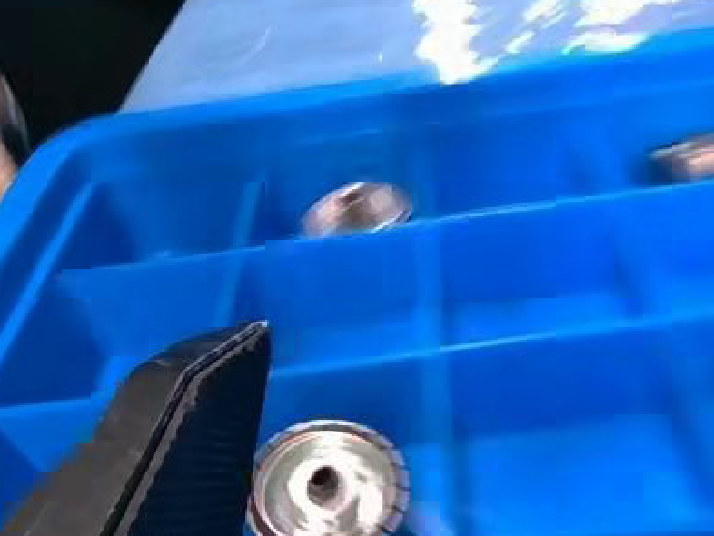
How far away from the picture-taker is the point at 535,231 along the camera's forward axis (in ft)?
0.61

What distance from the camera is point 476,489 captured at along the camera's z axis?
0.16 meters

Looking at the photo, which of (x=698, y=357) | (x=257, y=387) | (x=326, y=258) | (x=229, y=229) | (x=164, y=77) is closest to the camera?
(x=257, y=387)

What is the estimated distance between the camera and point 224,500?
0.270 feet

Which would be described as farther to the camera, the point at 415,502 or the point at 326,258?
the point at 326,258

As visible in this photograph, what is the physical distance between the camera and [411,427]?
0.551ft

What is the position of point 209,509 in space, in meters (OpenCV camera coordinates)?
(-0.016, 0.026, 0.078)

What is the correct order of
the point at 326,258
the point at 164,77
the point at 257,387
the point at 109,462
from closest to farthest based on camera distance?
the point at 109,462, the point at 257,387, the point at 326,258, the point at 164,77

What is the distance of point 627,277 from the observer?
0.18 m

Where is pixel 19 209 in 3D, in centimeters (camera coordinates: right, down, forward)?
(-9.0, -1.6, 20.0)

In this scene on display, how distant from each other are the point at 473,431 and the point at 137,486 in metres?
0.11

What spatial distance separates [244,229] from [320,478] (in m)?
0.08

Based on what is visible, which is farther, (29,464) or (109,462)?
(29,464)

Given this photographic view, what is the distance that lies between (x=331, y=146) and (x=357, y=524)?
122 mm

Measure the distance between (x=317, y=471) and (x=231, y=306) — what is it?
0.06 meters

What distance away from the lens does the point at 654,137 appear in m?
0.21

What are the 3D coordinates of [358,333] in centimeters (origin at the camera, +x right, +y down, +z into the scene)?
(0.1, 1.8, 19.9)

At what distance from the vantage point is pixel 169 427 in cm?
7.2

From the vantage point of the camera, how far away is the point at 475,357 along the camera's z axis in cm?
16.0

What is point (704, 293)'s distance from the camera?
186 millimetres

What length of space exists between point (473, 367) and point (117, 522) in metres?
0.11

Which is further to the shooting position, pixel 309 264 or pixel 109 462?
pixel 309 264

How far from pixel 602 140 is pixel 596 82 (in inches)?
0.73
